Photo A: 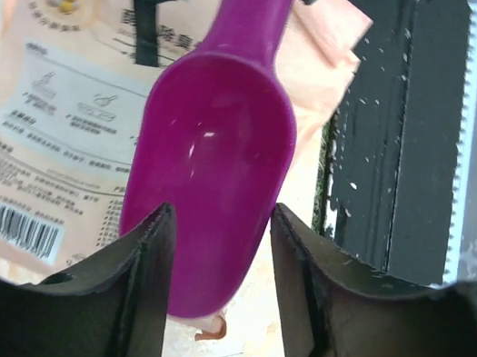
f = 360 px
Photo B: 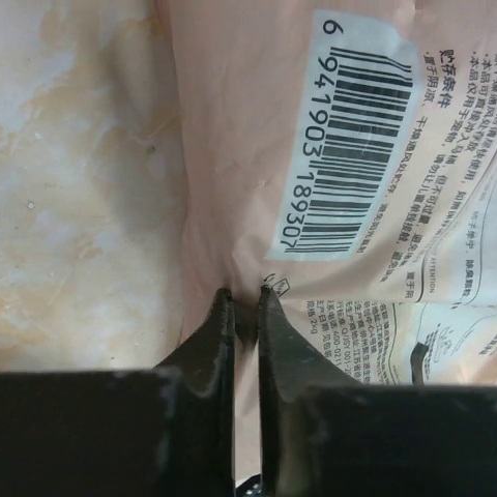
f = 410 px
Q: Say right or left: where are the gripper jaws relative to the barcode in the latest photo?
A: Left.
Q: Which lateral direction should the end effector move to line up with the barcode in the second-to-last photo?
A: Left.
